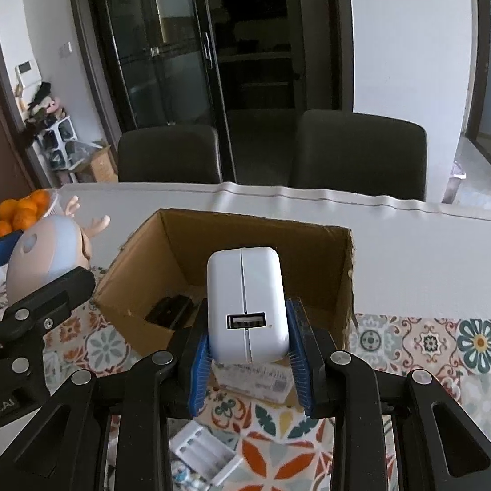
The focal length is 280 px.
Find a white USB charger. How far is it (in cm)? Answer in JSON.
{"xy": [247, 303], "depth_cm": 9.5}
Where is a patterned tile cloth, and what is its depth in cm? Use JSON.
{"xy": [469, 344], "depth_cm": 27.7}
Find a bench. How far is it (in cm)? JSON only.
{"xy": [447, 241], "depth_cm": 42.5}
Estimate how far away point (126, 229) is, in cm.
56.4
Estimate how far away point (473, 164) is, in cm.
202.4
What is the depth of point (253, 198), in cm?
58.8
